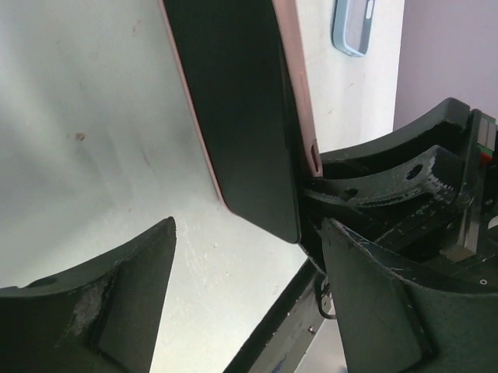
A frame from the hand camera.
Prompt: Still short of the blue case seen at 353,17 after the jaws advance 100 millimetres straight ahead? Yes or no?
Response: Yes

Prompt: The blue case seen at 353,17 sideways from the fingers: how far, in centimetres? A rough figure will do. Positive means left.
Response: -11

